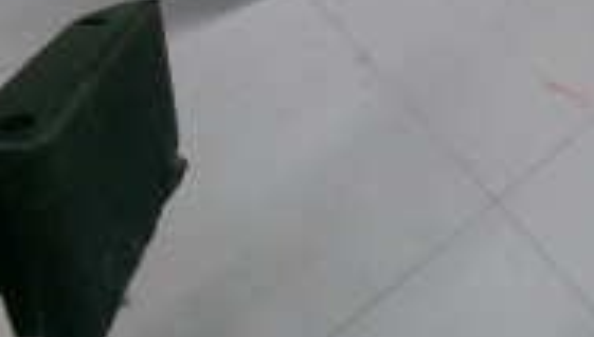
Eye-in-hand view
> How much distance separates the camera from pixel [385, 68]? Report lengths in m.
0.179 metres.
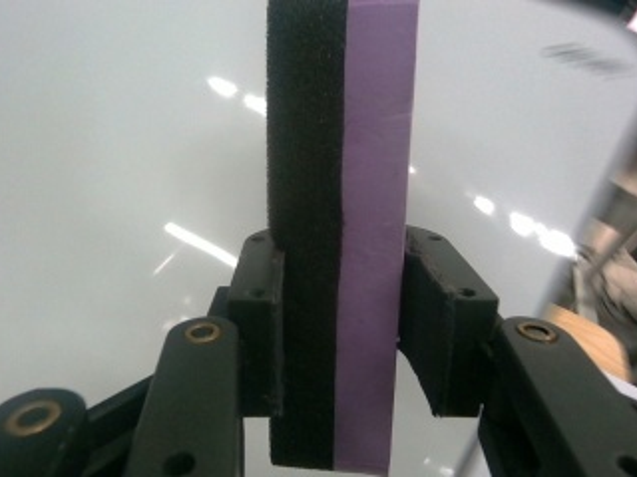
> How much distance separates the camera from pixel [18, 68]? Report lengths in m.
0.223 metres.
